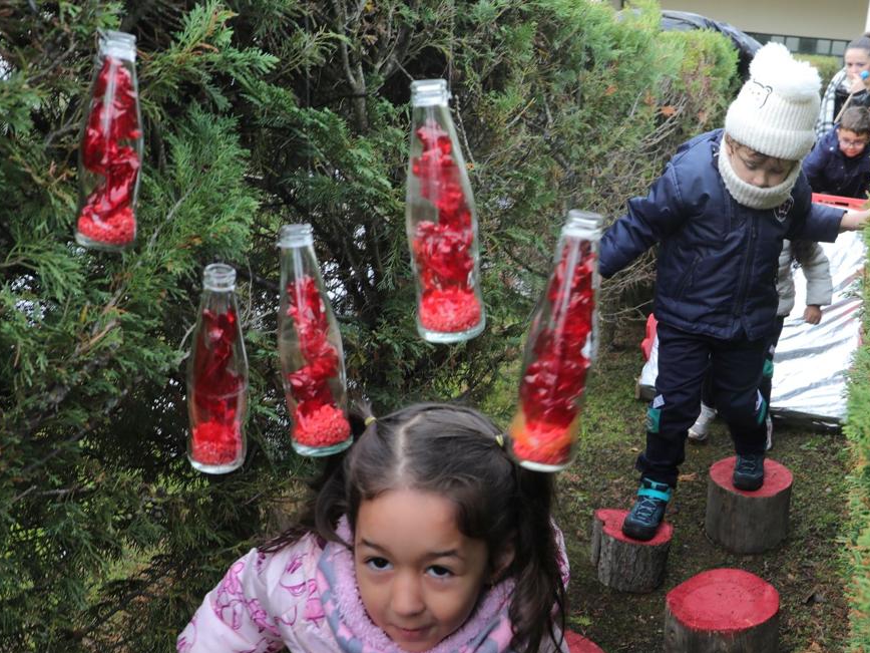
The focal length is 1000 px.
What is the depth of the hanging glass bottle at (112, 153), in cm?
172.1
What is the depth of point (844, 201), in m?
5.613
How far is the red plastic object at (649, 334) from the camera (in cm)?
618.8
